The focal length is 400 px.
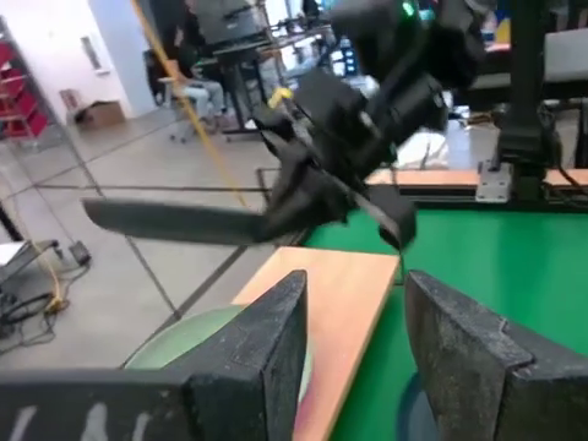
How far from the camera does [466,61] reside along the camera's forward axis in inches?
13.31

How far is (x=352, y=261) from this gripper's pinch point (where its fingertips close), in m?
0.455

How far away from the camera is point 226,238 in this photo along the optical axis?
33.2 cm

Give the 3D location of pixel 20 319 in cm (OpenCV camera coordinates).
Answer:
(-148.4, 53.8, 225.0)

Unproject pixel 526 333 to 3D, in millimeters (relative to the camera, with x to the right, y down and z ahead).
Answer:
(40, 20, 65)

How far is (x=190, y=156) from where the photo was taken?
428.0cm

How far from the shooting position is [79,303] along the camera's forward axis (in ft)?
7.594

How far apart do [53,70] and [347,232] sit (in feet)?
21.888

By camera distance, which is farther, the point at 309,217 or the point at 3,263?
the point at 3,263

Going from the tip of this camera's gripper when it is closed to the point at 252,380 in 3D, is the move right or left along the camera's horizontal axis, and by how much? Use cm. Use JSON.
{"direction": "left", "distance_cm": 2.4}

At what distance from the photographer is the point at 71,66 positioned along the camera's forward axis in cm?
591.8

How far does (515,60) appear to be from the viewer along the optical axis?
547 mm

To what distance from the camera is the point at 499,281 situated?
0.521m

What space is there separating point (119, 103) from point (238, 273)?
195.41 inches

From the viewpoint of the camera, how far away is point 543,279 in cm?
50.3

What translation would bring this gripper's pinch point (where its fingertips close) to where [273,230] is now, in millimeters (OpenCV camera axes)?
(-35, -11, 227)

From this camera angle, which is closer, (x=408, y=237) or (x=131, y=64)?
(x=408, y=237)

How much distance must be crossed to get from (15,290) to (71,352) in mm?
973

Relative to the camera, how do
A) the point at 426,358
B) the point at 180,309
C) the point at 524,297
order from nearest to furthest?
the point at 426,358
the point at 524,297
the point at 180,309

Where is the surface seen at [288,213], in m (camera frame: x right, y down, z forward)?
(-0.004, -0.005, 0.333)

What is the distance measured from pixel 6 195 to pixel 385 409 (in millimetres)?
4981

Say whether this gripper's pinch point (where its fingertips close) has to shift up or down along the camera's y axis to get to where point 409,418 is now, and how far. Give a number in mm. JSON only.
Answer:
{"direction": "down", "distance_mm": 177}

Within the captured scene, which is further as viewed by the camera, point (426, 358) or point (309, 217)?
point (309, 217)

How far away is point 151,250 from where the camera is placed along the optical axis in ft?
8.779

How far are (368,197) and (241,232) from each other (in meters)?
0.108

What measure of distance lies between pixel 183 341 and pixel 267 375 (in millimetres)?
419

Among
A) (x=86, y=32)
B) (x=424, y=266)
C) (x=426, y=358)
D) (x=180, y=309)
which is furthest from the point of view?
(x=86, y=32)
